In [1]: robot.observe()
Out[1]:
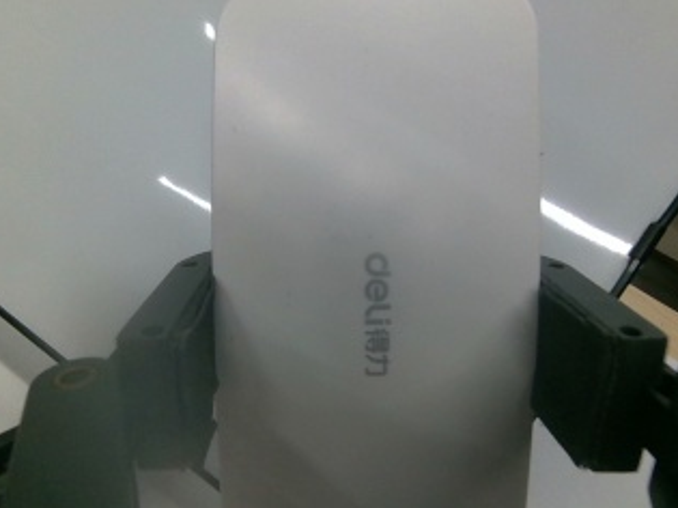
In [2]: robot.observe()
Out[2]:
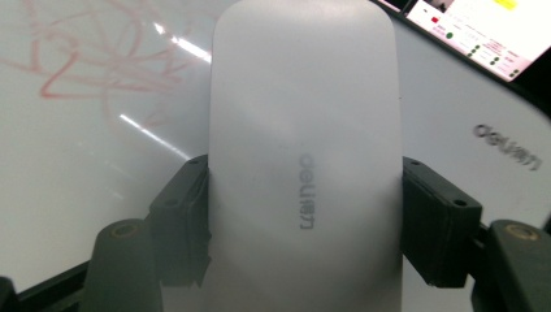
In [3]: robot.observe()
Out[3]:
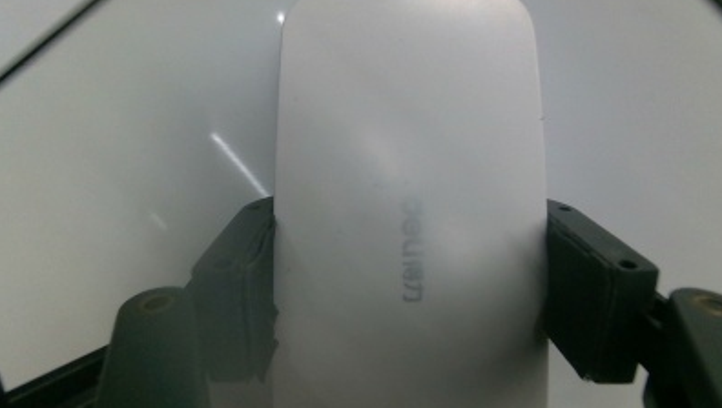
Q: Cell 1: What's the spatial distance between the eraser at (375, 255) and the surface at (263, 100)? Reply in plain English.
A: Looks like 3.4 cm.
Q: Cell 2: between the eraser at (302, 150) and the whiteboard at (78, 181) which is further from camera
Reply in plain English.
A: Looks like the whiteboard.
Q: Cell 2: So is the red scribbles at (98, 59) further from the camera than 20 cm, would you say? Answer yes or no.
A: no
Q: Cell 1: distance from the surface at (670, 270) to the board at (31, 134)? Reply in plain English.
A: Close to 165.6 cm.
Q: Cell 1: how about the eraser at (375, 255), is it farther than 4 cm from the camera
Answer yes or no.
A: yes
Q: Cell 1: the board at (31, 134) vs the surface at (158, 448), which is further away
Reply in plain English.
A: Probably the board at (31, 134).
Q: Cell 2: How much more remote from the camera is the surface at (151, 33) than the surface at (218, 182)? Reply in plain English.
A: The surface at (151, 33) is farther by 3.8 cm.
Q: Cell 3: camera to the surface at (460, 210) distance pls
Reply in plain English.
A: 8.6 cm or so.
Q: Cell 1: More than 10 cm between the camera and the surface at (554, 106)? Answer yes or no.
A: yes
